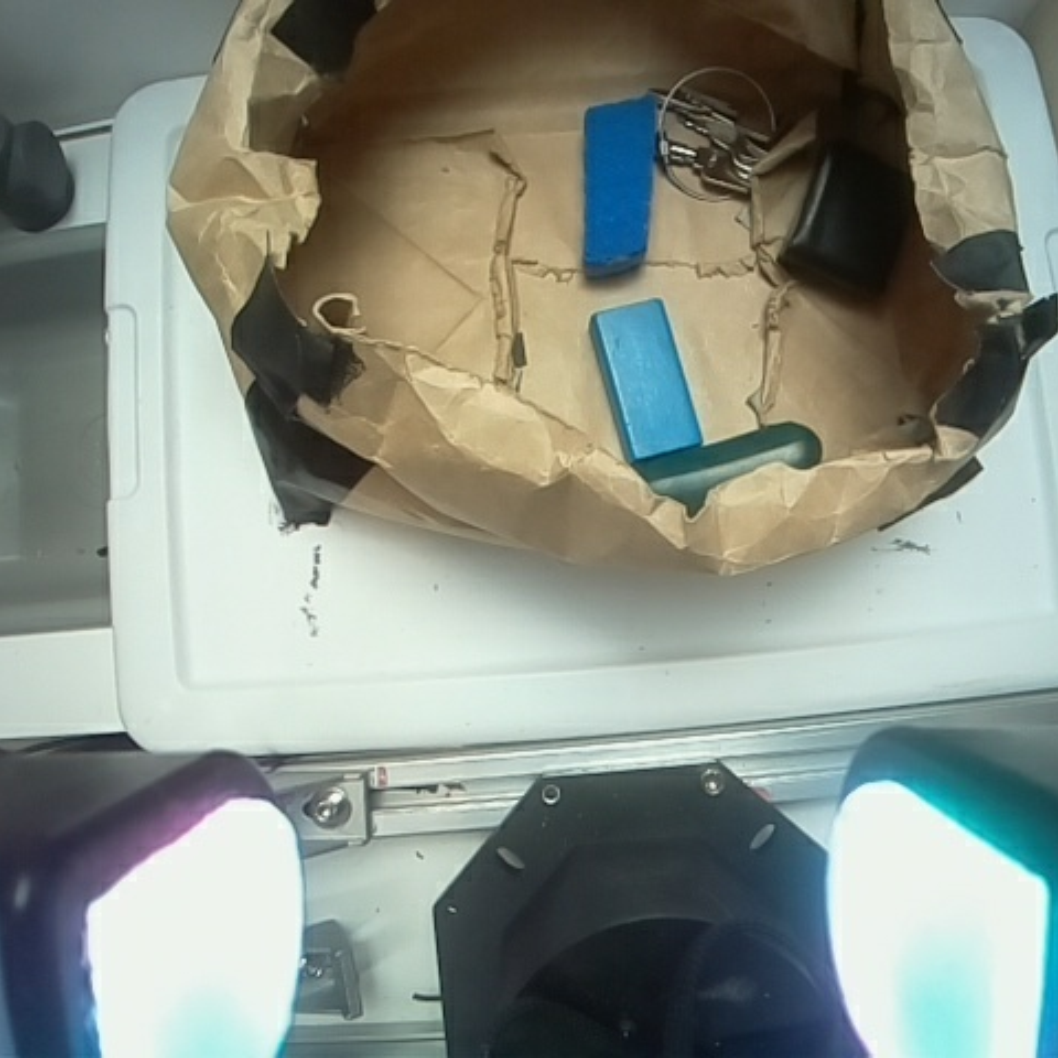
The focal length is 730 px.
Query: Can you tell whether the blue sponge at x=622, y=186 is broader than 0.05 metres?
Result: no
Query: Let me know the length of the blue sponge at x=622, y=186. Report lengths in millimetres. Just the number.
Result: 72
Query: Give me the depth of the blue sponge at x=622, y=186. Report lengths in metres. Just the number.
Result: 0.290
